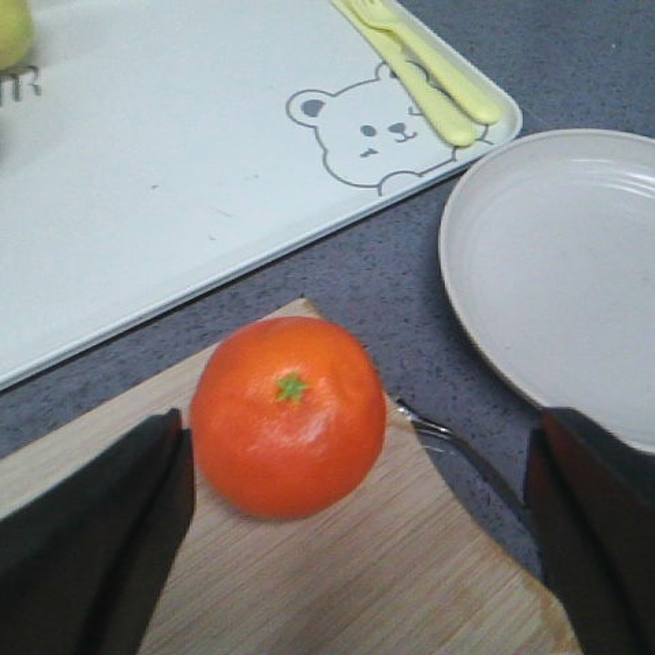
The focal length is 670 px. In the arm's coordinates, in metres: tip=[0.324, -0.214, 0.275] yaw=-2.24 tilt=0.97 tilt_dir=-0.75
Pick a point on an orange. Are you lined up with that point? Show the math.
Orange: at (288, 412)
Where the gripper would land, going straight down: (292, 631)
Error right in the picture ≈ -0.009 m
Error up in the picture ≈ 0.057 m
Picture right, in the arm's axes = (cos(yaw), sin(yaw)) = (cos(-2.24), sin(-2.24)) = (-0.620, -0.784)
Picture up, in the arm's axes = (-sin(yaw), cos(yaw)) = (0.784, -0.620)
Move = error right × picture right + error up × picture up = -0.009 × (-0.620, -0.784) + 0.057 × (0.784, -0.620) = (0.050, -0.028) m
Goal = tip + move = (0.324, -0.214) + (0.050, -0.028) = (0.374, -0.242) m
Length of the move = √(0.050² + (-0.028)²) = 0.057 m
Lined up (within 0.02 m)? 0.057 ≥ 0.02, so no
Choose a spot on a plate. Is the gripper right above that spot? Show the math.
Plate: at (620, 273)
Where the gripper would land, going straight down: (292, 631)
Error right in the picture ≈ 0.160 m
Error up in the picture ≈ 0.178 m
Picture right, in the arm's axes = (cos(yaw), sin(yaw)) = (cos(-2.24), sin(-2.24)) = (-0.620, -0.784)
Picture up, in the arm's axes = (-sin(yaw), cos(yaw)) = (0.784, -0.620)
Move = error right × picture right + error up × picture up = 0.160 × (-0.620, -0.784) + 0.178 × (0.784, -0.620) = (0.040, -0.236) m
Goal = tip + move = (0.324, -0.214) + (0.040, -0.236) = (0.364, -0.450) m
Length of the move = √(0.040² + (-0.236)²) = 0.239 m
Lined up (within 0.02 m)? 0.239 ≥ 0.02, so no
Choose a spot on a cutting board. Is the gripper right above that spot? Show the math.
Cutting board: at (176, 142)
Where the gripper would land, going straight down: (292, 631)
Error right in the picture ≈ -0.080 m
Error up in the picture ≈ 0.249 m
Picture right, in the arm's axes = (cos(yaw), sin(yaw)) = (cos(-2.24), sin(-2.24)) = (-0.620, -0.784)
Picture up, in the arm's axes = (-sin(yaw), cos(yaw)) = (0.784, -0.620)
Move = error right × picture right + error up × picture up = -0.080 × (-0.620, -0.784) + 0.249 × (0.784, -0.620) = (0.245, -0.092) m
Goal = tip + move = (0.324, -0.214) + (0.245, -0.092) = (0.569, -0.306) m
Length of the move = √(0.245² + (-0.092)²) = 0.262 m
Lined up (within 0.02 m)? 0.262 ≥ 0.02, so no
